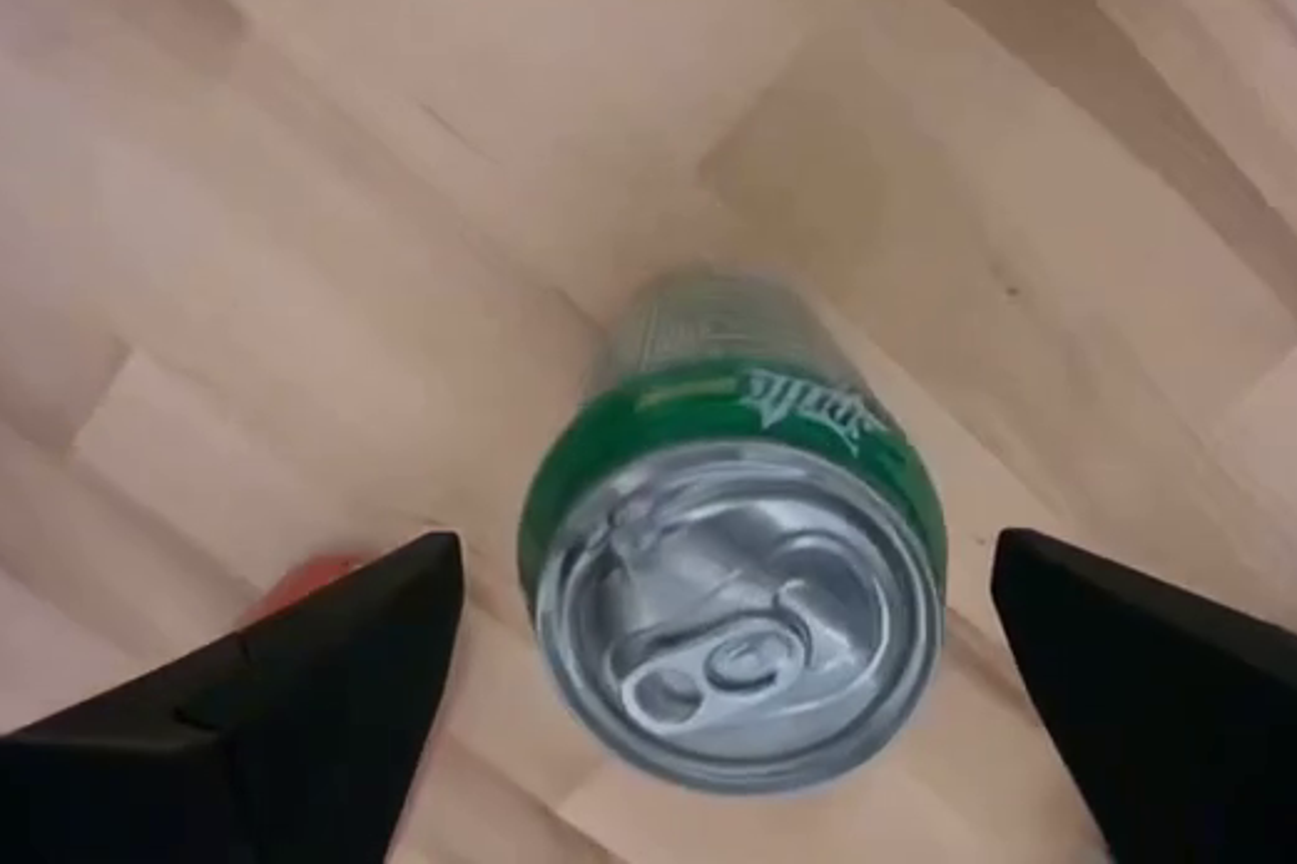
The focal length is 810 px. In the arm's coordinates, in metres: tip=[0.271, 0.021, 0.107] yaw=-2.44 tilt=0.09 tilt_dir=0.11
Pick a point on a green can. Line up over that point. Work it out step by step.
Green can: pixel (735, 593)
Going straight down, the gripper lands at: (739, 559)
Error right in the image ≈ -0.001 m
Error up in the image ≈ 0.002 m
Image right, in the arm's axes = (cos(yaw), sin(yaw)) = (cos(-2.44), sin(-2.44)) = (-0.764, -0.645)
Image up, in the arm's axes = (-sin(yaw), cos(yaw)) = (0.645, -0.764)
Move = error right × image right + error up × image up = -0.001 × (-0.764, -0.645) + 0.002 × (0.645, -0.764) = (0.002, -0.001) m
Goal = tip + move = (0.271, 0.021) + (0.002, -0.001) = (0.273, 0.020) m
Distance to move = √(0.002² + (-0.001)²) = 0.002 m
Lined up before moving (within 0.02 m)? 0.002 < 0.02, so yes
